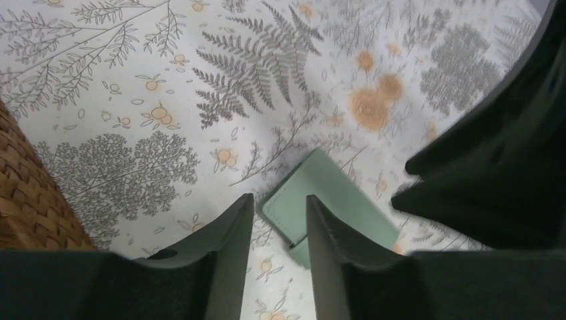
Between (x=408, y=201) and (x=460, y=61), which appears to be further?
(x=460, y=61)

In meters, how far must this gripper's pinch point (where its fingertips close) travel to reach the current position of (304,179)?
0.086

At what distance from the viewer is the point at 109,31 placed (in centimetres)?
22.7

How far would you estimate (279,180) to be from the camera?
9.56 inches

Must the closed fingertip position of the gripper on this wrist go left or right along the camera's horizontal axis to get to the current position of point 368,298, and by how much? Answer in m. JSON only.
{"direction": "right", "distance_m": 0.017}

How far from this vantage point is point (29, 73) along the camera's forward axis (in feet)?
0.664

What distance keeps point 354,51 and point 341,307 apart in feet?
0.942

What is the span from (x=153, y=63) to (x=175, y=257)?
0.209 m

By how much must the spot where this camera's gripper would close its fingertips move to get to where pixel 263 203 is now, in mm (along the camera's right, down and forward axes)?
(-14, 12, 75)

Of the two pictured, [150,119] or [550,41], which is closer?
[550,41]

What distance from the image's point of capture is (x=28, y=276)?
32 mm

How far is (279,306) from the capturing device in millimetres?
219

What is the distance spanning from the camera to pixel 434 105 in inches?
12.59

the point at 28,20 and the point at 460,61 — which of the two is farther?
the point at 460,61

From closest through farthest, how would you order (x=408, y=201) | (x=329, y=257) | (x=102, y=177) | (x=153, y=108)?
(x=329, y=257), (x=408, y=201), (x=102, y=177), (x=153, y=108)

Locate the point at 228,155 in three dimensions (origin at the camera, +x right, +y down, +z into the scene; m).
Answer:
(-0.045, -0.006, 0.234)

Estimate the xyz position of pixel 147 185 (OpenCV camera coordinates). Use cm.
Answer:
(-10.1, 1.7, 21.0)

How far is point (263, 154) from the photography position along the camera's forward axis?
0.799 feet

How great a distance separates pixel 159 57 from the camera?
234 millimetres

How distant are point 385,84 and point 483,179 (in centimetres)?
19.6

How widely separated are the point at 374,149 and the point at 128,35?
0.779 ft

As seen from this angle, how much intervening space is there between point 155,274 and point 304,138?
0.731ft

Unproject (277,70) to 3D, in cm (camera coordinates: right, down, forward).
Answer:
(-0.7, -8.6, 26.6)

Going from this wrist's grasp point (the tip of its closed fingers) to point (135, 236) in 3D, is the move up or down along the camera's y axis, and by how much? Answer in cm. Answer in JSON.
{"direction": "down", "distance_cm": 3.3}

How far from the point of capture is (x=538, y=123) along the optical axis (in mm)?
99

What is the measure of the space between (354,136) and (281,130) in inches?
2.89

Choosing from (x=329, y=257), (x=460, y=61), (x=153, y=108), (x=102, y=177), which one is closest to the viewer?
(x=329, y=257)
